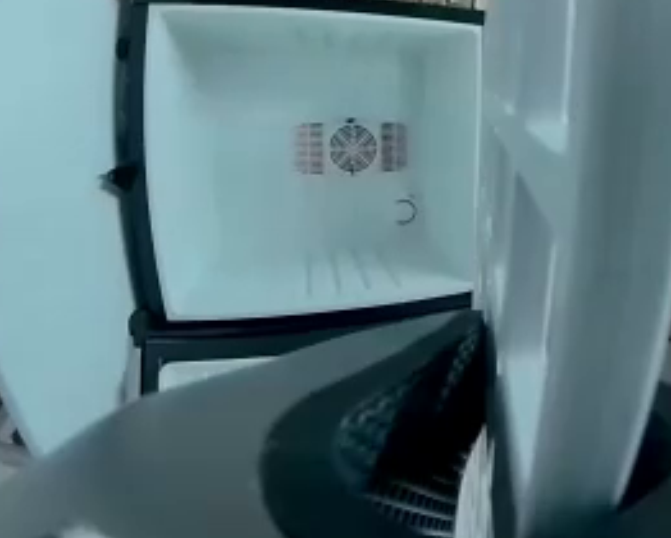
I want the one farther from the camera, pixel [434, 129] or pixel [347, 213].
pixel [347, 213]
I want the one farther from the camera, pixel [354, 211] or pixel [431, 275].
pixel [354, 211]
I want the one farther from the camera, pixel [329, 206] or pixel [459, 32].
pixel [329, 206]
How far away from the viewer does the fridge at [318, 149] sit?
655 mm
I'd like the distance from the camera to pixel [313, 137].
645 mm
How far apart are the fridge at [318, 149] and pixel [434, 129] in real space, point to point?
199 mm
